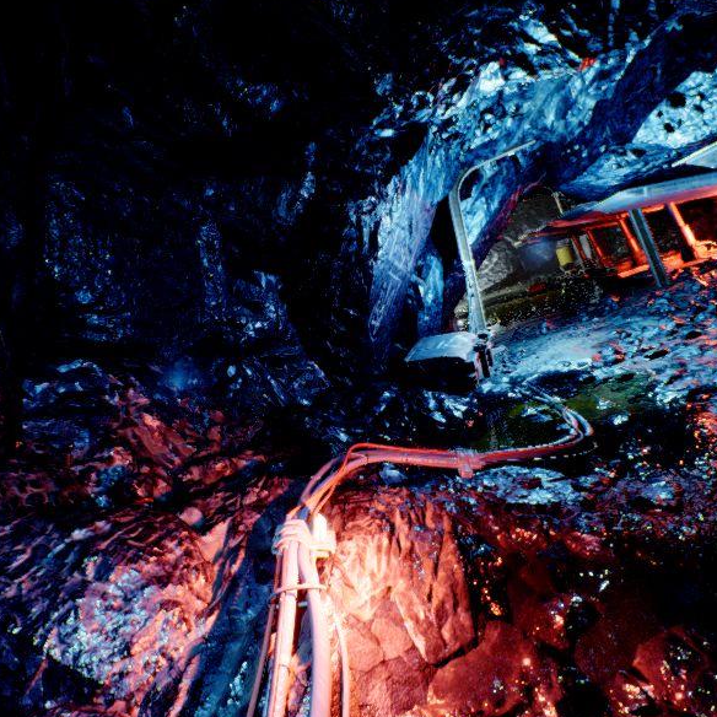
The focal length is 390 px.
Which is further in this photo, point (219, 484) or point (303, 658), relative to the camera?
point (219, 484)

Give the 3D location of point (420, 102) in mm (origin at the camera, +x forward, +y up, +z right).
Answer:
(3367, 2191, 527)

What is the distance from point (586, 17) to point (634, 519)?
354 cm

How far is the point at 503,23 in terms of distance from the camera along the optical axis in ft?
9.47

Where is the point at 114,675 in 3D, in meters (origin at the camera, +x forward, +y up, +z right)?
(1.74, -1.43, -1.10)

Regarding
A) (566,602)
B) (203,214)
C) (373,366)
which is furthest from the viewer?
(373,366)

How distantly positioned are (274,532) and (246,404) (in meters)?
1.72

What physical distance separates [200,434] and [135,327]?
1.15 m

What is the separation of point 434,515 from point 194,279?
3137 mm

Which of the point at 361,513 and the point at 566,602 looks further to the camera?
the point at 361,513

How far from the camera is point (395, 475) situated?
137 inches

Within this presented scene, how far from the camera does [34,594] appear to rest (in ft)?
6.13

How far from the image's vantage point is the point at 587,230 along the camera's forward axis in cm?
1427

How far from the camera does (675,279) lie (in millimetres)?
8216

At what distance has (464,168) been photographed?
7.59 metres

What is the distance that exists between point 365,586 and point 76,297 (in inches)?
122

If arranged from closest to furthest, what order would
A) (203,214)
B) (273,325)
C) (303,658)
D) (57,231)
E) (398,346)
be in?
1. (303,658)
2. (57,231)
3. (203,214)
4. (273,325)
5. (398,346)

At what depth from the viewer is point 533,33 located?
2982 millimetres

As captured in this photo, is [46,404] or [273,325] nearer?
[46,404]

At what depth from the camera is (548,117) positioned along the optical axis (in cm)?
663

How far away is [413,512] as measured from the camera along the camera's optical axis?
2934mm

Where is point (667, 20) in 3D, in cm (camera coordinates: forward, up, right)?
(304, 258, 235)

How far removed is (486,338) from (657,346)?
2.40 metres
